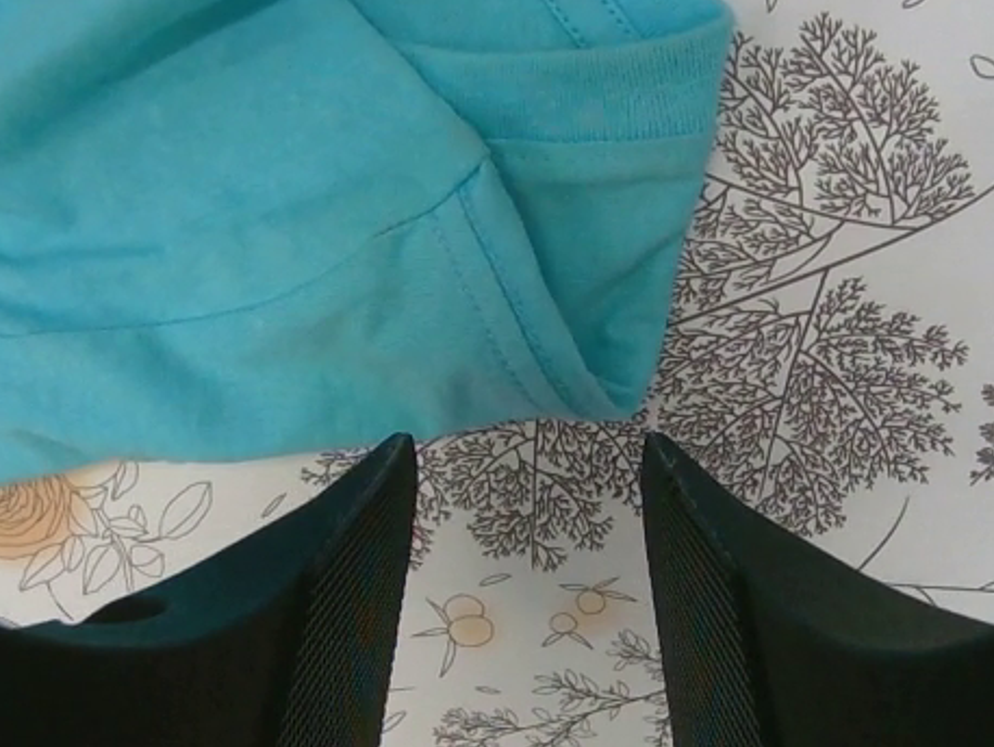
the turquoise cloth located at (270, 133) left-right offset from the fingertips: 0.05 m to the left.
forward gripper travel left to the turquoise cloth: 0.06 m.
